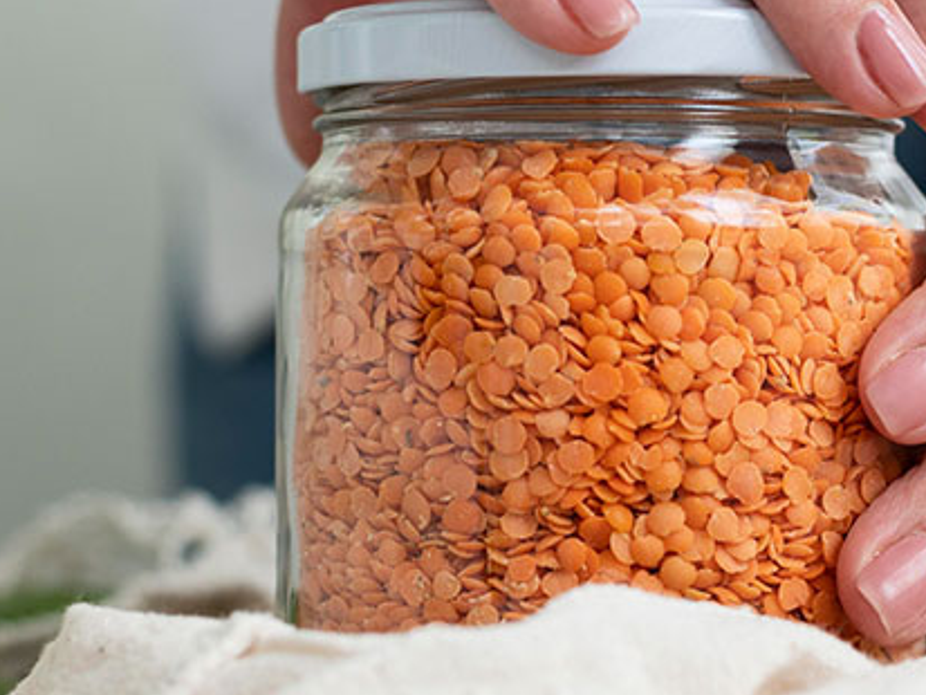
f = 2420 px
Question: Give me the width of the glass jar at (579, 319), please. No need to be exact.
Answer: 9cm.

Question: So how far is the glass jar at (579, 319) from the jar lid at (519, 57)? No need to be exact.
Answer: 3cm.

Question: How far away does the jar lid at (519, 57) sit from the point where this was shot? No need to be exact.
Answer: 30cm.

